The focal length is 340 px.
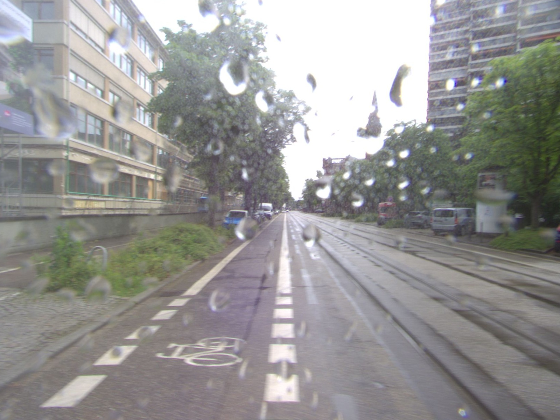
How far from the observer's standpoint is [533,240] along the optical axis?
15.1 m

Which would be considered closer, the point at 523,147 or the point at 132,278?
the point at 132,278

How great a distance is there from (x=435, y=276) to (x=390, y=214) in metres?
30.6

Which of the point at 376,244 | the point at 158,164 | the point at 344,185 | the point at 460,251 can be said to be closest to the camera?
the point at 460,251

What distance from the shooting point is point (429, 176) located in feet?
109

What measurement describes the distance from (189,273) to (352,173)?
5549 cm

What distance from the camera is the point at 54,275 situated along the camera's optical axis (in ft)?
20.1

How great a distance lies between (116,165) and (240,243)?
22933 millimetres

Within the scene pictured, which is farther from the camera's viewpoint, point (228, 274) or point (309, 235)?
point (309, 235)

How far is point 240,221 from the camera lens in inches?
890

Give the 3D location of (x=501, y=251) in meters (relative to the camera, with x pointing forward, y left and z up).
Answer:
(15.70, -10.03, -1.79)

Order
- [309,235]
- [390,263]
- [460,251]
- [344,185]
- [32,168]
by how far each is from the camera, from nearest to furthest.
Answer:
[390,263] → [460,251] → [309,235] → [32,168] → [344,185]

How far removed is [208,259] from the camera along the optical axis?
10627 mm

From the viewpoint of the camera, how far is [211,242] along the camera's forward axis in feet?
39.9

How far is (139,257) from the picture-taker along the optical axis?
28.2 ft

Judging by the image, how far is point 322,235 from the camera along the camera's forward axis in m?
20.9

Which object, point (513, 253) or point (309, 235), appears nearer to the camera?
point (513, 253)

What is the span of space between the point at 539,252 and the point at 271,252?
10.8m

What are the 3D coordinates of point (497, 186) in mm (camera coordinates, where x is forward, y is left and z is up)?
(20812, -12976, 1341)

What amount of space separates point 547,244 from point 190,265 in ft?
53.7

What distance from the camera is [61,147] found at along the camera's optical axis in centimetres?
2526

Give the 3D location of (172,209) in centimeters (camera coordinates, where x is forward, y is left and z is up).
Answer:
(2250, 708, 6)

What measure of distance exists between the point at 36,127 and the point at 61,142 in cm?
1691
